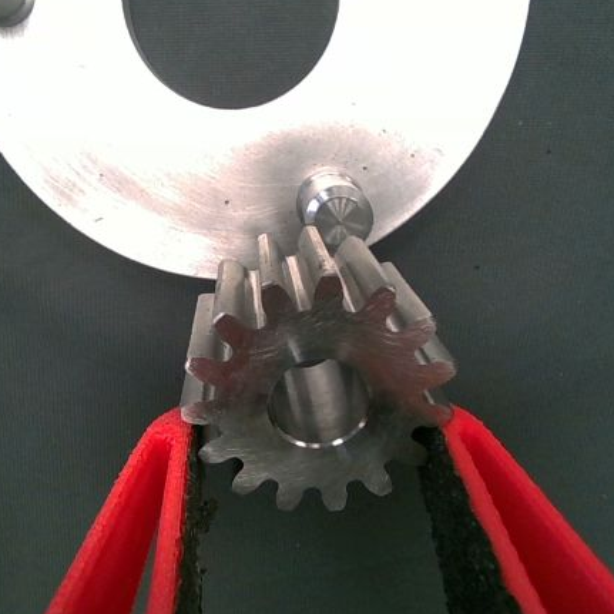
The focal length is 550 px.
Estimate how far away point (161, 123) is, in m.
0.138
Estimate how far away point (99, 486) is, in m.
0.174
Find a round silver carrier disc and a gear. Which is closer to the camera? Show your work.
Round silver carrier disc: at (167, 178), depth ≈ 14.2 cm
Gear: at (335, 395), depth ≈ 8.9 cm
Comparison: 8.9 < 14.2
Closer to the camera: gear
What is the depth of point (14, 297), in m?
0.157
